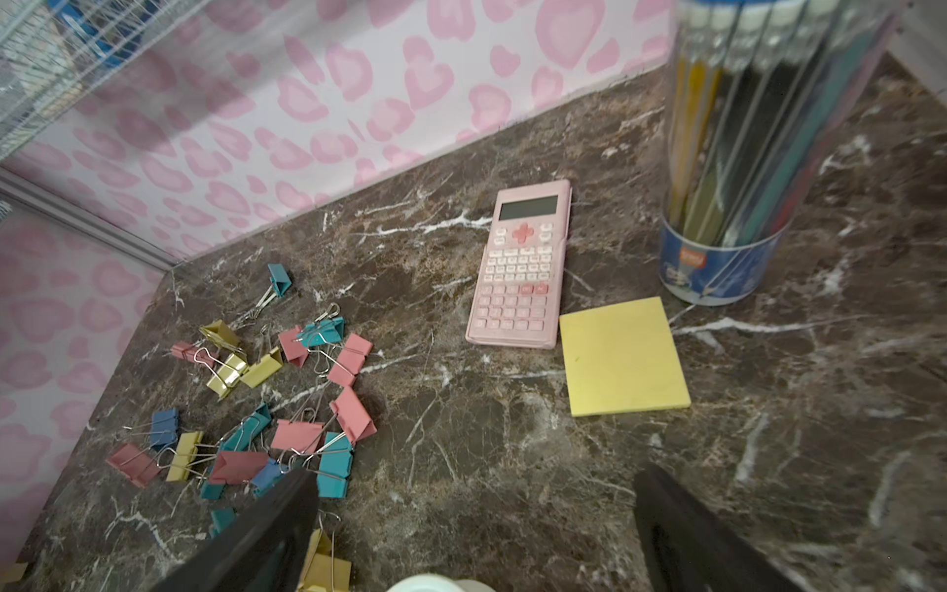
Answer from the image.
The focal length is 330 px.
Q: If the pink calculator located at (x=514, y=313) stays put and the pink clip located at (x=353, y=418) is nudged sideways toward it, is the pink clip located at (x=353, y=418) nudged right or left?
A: right
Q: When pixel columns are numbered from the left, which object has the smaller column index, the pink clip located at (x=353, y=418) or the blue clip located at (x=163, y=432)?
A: the blue clip
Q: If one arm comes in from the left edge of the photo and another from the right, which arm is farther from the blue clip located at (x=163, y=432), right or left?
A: right
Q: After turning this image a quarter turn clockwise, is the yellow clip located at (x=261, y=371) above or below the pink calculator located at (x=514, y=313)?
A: above
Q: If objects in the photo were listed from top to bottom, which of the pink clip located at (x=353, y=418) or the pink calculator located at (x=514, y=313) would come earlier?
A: the pink calculator
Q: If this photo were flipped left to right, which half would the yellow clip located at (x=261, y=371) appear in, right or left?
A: right
